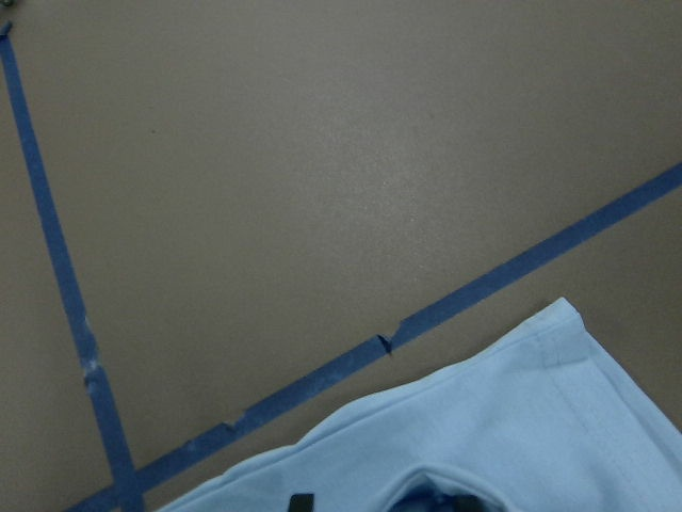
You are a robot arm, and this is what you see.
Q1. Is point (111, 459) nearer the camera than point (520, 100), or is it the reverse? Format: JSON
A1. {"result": "point (111, 459)"}

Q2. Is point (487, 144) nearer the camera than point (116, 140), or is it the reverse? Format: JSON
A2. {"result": "point (487, 144)"}

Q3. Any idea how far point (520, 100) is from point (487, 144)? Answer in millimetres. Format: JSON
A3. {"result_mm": 36}

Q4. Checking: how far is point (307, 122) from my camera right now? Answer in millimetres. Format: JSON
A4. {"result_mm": 287}

